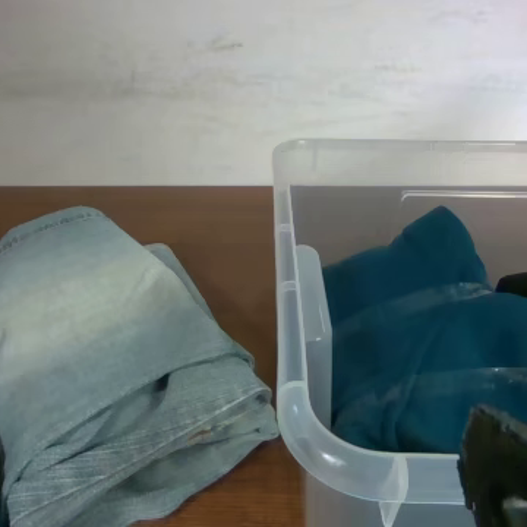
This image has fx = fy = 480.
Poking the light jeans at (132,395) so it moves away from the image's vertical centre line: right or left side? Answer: Right
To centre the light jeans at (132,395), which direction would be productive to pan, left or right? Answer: Left
